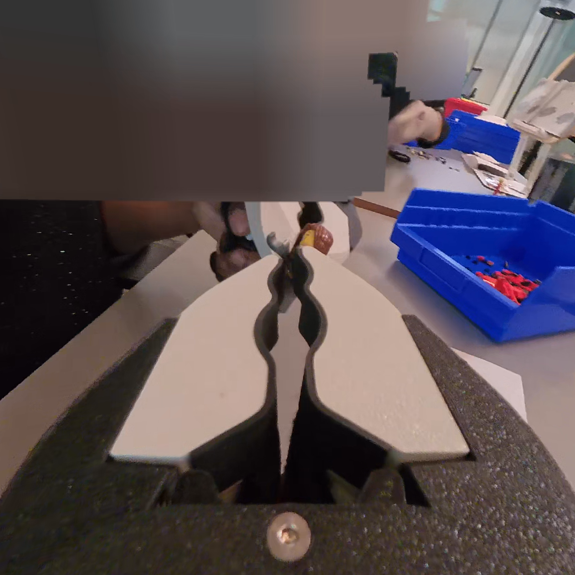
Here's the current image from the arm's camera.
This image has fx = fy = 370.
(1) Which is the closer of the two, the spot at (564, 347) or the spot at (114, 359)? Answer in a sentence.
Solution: The spot at (114, 359) sits closer.
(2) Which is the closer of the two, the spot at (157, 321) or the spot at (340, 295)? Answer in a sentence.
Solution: The spot at (340, 295) sits closer.
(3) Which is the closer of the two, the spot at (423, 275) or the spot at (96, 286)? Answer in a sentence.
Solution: The spot at (96, 286) sits closer.
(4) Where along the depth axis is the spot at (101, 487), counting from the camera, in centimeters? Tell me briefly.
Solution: Maybe 6.0 cm.
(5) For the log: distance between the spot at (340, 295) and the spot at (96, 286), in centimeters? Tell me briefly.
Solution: Estimated: 29.2 cm.
